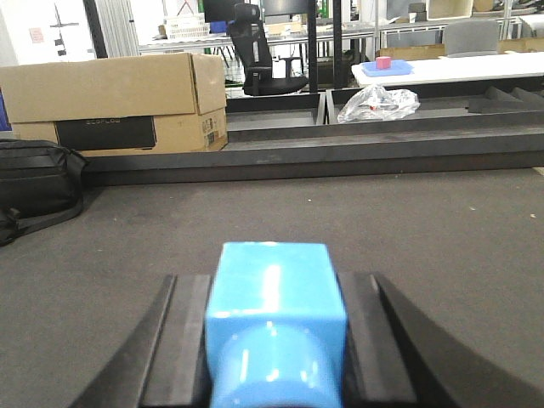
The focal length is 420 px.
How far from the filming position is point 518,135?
87.6 cm

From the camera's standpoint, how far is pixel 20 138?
101.9cm

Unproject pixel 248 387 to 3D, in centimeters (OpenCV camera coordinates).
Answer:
(-0.4, 3.5, 7.5)

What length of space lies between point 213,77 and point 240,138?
0.19 metres

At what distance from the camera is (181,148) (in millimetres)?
990

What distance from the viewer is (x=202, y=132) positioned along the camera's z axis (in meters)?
0.98

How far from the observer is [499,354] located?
18.58 inches

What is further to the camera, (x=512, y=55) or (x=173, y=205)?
(x=512, y=55)

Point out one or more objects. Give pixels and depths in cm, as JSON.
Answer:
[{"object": "black office chair", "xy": [264, 51], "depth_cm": 312.2}, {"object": "blue block", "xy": [276, 323], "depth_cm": 8.6}]

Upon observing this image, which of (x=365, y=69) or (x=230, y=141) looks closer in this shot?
(x=230, y=141)

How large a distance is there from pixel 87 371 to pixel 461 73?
1.87 metres

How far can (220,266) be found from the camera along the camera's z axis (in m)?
0.10

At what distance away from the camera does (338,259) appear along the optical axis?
661 millimetres

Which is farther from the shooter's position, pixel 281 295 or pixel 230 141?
pixel 230 141

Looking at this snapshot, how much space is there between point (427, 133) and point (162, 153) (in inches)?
26.91

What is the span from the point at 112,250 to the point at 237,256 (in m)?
0.71

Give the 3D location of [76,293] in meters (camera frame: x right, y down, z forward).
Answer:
(-0.296, 0.159, 0.650)

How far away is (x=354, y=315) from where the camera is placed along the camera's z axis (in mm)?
116
